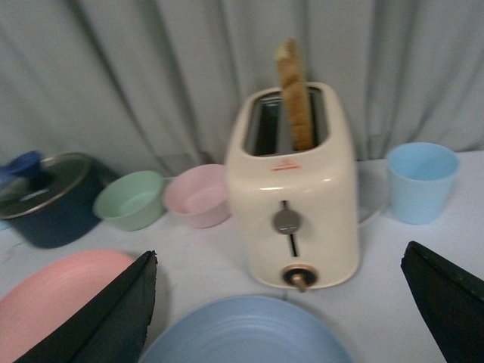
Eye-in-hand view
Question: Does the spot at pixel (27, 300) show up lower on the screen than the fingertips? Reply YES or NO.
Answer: YES

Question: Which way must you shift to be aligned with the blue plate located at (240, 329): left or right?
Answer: left

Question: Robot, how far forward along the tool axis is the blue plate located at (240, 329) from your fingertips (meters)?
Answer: approx. 0.126 meters

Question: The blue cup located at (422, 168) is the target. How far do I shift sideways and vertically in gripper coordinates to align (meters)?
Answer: right 0.217 meters / down 0.100 meters

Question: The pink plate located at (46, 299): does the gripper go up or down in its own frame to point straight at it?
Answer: down

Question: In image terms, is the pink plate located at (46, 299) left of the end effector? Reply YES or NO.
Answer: YES

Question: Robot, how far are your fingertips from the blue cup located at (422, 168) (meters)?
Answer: approx. 0.353 meters

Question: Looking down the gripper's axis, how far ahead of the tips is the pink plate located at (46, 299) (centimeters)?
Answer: approx. 20.0 centimeters

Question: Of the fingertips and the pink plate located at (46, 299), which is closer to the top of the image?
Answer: the fingertips

